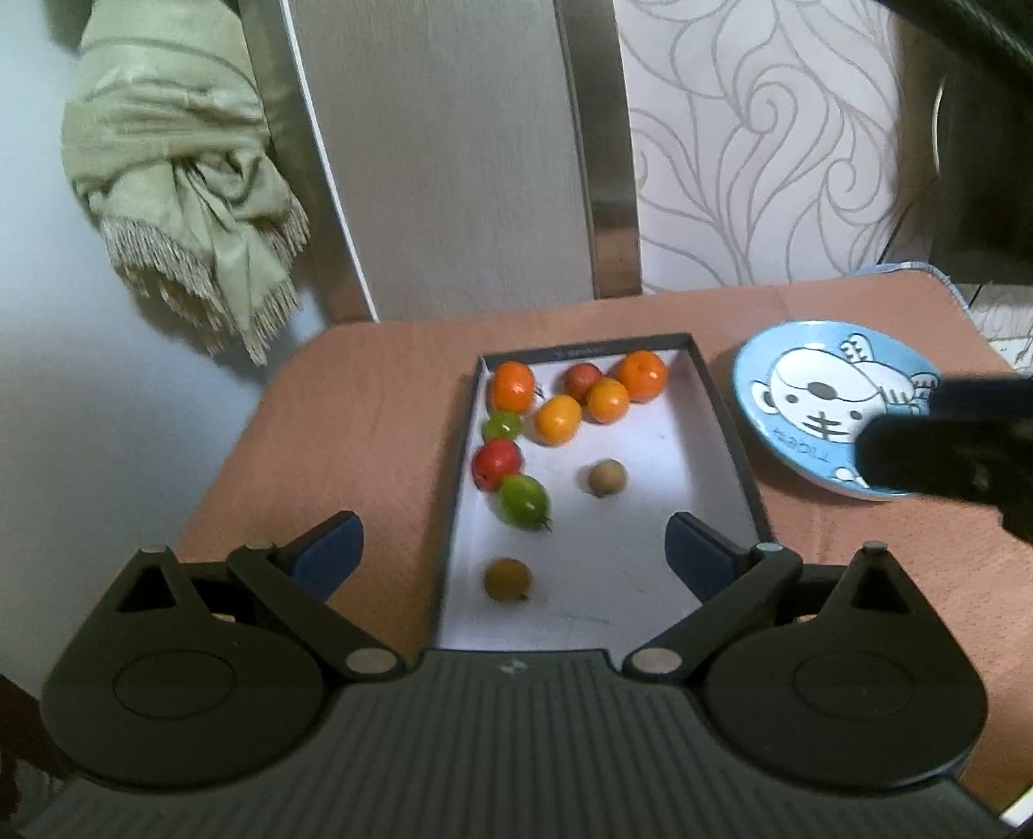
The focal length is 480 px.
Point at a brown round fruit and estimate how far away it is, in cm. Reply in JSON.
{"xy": [507, 578], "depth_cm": 25.5}
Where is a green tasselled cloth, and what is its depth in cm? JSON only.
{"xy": [163, 132], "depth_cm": 31.2}
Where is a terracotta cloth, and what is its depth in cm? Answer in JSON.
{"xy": [356, 426], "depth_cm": 41.4}
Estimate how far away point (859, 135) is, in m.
0.453
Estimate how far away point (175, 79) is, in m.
0.288
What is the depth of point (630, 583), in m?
0.256
